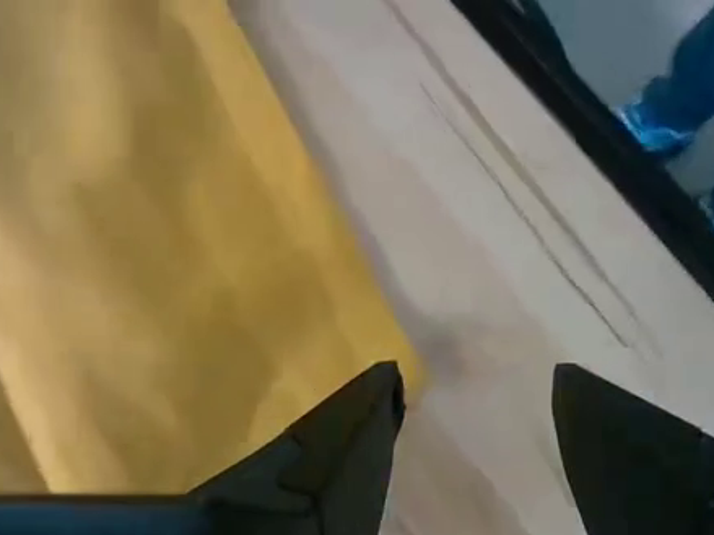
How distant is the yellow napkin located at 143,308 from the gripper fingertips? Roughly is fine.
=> The fingertips are 0.11 metres from the yellow napkin located at 143,308.
